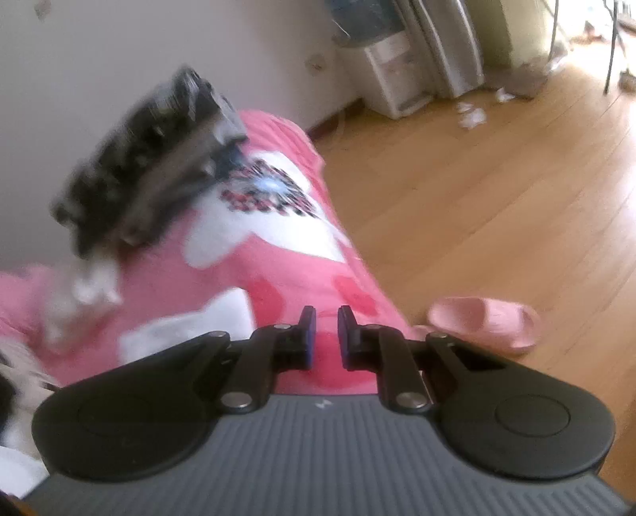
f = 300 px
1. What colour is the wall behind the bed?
The wall behind the bed is white.
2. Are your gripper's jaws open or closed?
My gripper's jaws are slightly open, with a gap between the two fingertips.
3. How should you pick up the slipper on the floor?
Pinch the edge of its upper strap between the jaws and lift it gently straight up.
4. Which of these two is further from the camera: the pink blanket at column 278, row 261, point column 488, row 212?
point column 488, row 212
